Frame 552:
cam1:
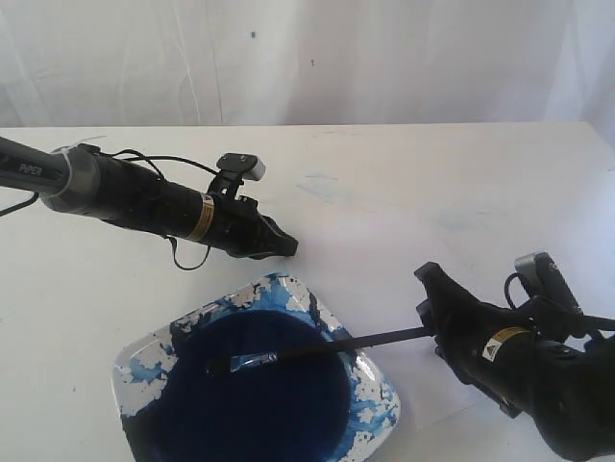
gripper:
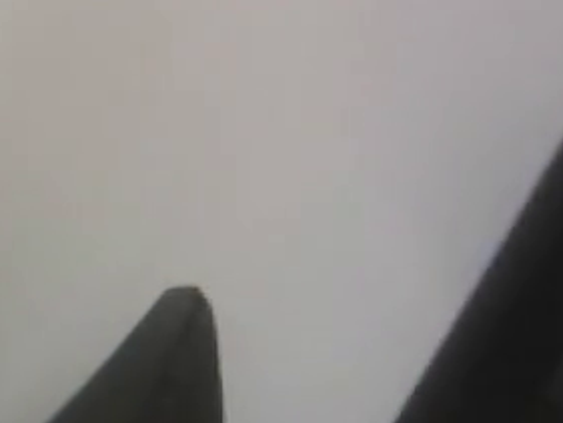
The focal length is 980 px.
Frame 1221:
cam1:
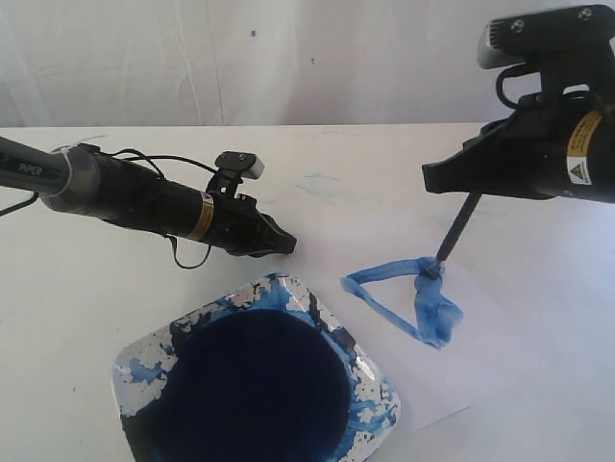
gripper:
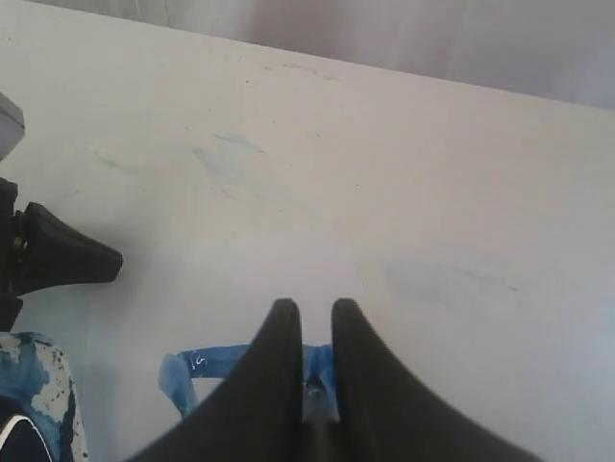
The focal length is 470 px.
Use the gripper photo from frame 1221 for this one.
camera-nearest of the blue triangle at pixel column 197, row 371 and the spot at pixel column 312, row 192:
The blue triangle at pixel column 197, row 371
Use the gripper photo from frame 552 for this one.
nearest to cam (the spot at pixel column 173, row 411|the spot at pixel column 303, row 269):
The spot at pixel column 173, row 411
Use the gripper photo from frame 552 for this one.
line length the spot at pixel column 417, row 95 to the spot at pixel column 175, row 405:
6.7cm
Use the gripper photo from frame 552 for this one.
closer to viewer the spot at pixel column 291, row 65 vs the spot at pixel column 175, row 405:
The spot at pixel column 175, row 405
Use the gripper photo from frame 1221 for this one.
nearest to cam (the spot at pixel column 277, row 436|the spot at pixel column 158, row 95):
The spot at pixel column 277, row 436
